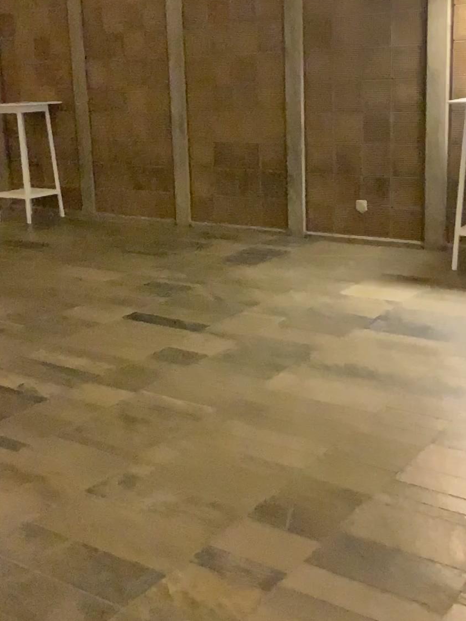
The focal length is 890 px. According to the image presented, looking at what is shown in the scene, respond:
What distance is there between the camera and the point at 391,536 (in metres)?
2.91

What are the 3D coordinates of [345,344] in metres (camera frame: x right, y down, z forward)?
(0.59, 0.18, 4.74)

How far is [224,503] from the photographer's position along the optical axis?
3.13 meters

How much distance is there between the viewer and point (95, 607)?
2582mm

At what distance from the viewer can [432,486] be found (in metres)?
3.22

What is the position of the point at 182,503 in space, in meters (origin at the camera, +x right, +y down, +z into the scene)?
(-0.18, 0.67, 3.14)

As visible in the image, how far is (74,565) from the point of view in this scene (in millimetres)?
2783

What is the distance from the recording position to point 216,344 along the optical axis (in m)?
4.80

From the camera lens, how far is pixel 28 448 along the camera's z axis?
360cm

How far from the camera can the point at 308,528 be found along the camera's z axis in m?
2.97

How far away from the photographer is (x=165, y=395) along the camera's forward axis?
4137mm
